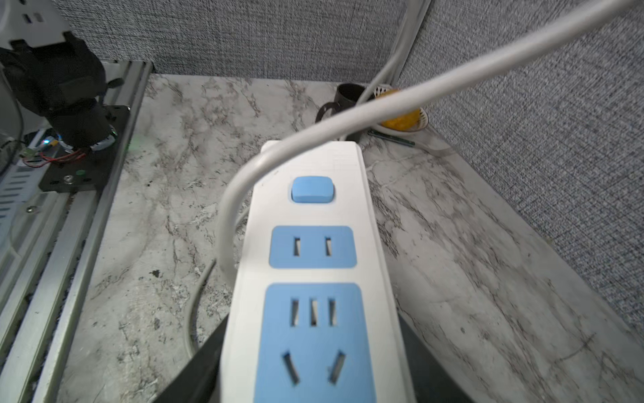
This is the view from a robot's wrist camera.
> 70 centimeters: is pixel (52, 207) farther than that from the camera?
No
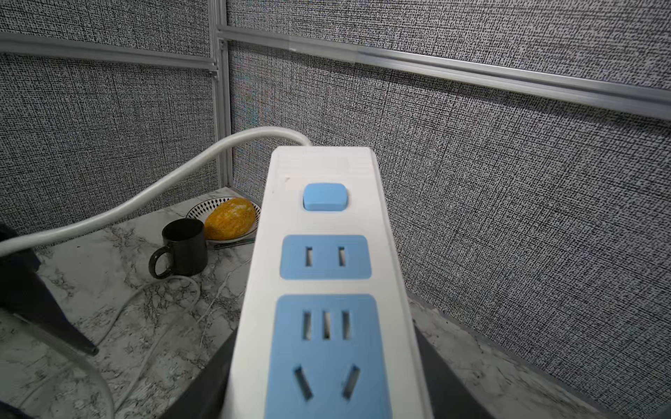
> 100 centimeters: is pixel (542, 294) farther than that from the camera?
No
